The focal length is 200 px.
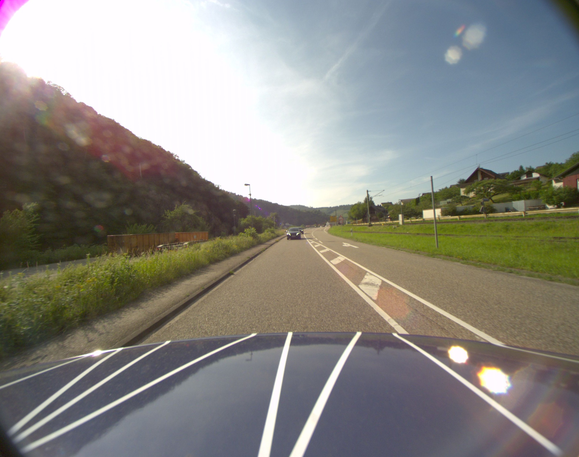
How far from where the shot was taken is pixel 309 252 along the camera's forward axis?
1423 centimetres

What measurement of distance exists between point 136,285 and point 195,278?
188 centimetres

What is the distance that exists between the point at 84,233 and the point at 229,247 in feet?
298

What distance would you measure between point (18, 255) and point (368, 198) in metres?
47.0

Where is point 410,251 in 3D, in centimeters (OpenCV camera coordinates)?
(659, 116, 1121)

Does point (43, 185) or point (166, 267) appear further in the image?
point (43, 185)

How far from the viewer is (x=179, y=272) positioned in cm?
682

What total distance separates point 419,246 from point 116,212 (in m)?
94.7

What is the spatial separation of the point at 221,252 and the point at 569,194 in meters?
48.4

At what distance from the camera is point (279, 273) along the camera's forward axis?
7678 mm

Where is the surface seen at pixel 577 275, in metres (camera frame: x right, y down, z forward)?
(7.05, 1.11, 4.98)

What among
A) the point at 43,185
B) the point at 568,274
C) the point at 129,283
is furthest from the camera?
the point at 43,185

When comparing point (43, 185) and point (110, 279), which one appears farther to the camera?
point (43, 185)

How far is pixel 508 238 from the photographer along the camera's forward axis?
1139 cm

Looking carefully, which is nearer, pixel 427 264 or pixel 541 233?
pixel 427 264

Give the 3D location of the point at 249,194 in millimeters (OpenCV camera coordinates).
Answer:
(-5746, -5038, 28617)

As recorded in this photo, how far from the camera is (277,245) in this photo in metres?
19.4

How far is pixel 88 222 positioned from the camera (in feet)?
230

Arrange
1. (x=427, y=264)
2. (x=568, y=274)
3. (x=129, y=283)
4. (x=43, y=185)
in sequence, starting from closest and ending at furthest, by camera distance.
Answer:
(x=129, y=283) → (x=568, y=274) → (x=427, y=264) → (x=43, y=185)

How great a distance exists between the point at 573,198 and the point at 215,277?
163ft

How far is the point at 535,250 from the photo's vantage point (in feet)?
25.7

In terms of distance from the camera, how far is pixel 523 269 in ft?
19.5

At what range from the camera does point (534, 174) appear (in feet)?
191
